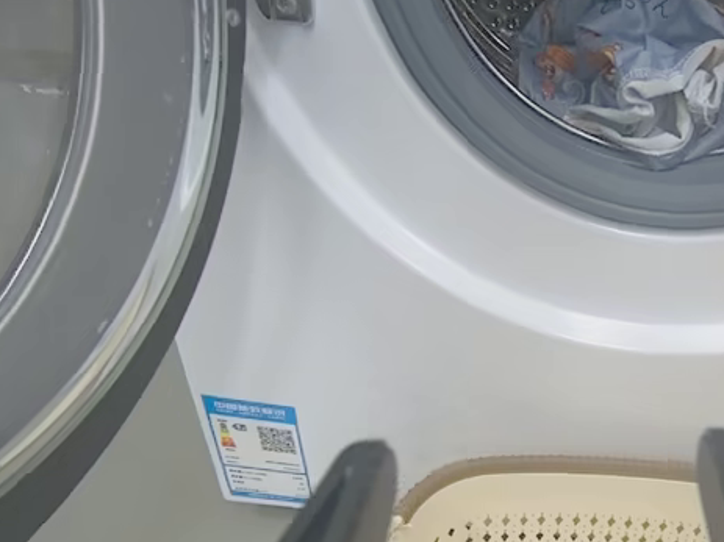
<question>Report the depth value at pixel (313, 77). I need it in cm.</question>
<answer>About 42.7 cm.</answer>
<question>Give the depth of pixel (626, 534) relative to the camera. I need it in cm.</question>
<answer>About 50.1 cm.</answer>
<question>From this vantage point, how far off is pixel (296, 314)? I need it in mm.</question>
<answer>About 504 mm.</answer>
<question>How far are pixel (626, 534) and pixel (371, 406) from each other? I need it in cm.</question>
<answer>About 19.9 cm.</answer>
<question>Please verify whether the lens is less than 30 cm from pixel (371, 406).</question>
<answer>Nope.</answer>
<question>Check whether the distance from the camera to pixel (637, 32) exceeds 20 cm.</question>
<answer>Yep.</answer>
